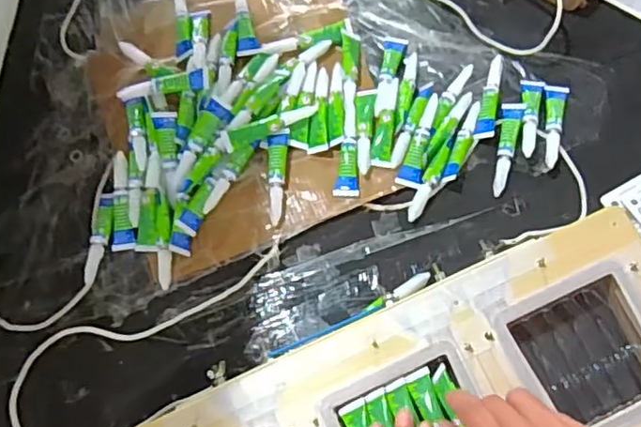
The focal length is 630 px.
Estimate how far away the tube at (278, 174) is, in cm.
51.4
